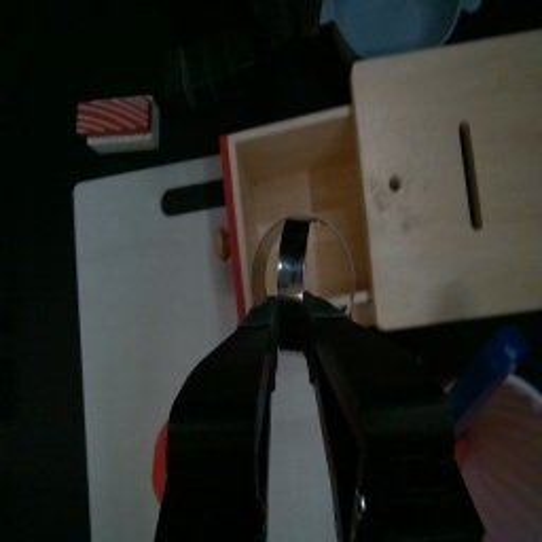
1. the depth at the spot at (x=45, y=267)?
Options: 36.9 cm | 75.3 cm | 153.5 cm
36.9 cm
2. What's the z-distance of the spot at (x=367, y=435) from the camera?
Options: 7.0 cm | 33.8 cm | 15.4 cm
7.0 cm
3. distance from the spot at (x=45, y=267) to the spot at (x=471, y=350)?
Options: 25.4 cm | 45.7 cm | 82.2 cm | 14.1 cm
45.7 cm
4. Tell me how far into the scene the spot at (x=229, y=358) sits, measured from the camera.
Options: 18.1 cm | 9.1 cm | 35.9 cm
9.1 cm
5. distance from camera to the spot at (x=123, y=460)?
Options: 23.8 cm | 34.1 cm
34.1 cm
6. For the log: distance between the spot at (x=123, y=460) and the spot at (x=73, y=456)?
Options: 5.7 cm | 8.7 cm
5.7 cm
7. Find the depth of the spot at (x=305, y=305).
Options: 12.7 cm | 26.9 cm
12.7 cm
8. How far from the camera would you say the spot at (x=73, y=456) is?
Options: 34.7 cm | 7.3 cm | 15.9 cm
34.7 cm
